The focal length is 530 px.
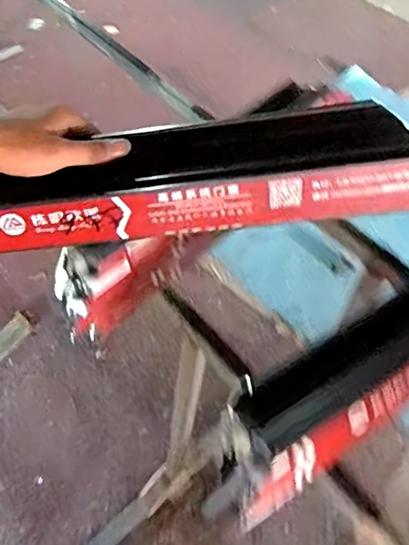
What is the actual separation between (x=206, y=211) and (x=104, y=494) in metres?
1.27

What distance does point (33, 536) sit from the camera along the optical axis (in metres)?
1.46

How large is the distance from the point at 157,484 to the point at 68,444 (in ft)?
0.93

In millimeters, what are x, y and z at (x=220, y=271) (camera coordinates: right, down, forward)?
(57, -12, 1944)

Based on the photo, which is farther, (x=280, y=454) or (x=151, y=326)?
(x=151, y=326)

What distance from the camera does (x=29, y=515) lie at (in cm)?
148.8

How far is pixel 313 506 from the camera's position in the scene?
1.50 m

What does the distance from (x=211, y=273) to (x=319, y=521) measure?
32.30 inches

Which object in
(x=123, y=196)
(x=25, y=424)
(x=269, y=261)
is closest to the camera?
(x=123, y=196)

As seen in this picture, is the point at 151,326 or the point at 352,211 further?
the point at 151,326

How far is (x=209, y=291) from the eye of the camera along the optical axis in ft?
6.44

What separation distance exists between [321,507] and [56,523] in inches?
27.18

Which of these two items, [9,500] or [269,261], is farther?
[269,261]

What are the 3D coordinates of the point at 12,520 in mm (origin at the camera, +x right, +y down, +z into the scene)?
(-515, 652, 1478)

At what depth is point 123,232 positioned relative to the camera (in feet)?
1.50

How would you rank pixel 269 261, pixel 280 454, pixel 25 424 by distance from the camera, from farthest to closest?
1. pixel 269 261
2. pixel 25 424
3. pixel 280 454

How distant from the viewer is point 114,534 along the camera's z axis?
1457 millimetres

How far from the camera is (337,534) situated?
1450 millimetres

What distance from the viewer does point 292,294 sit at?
6.199 feet

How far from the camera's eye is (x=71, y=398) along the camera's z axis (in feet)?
5.40

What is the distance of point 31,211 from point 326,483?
131.7 cm

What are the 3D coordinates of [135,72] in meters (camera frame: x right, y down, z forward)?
(-0.183, -0.536, 1.345)

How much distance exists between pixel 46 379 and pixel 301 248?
94.8cm
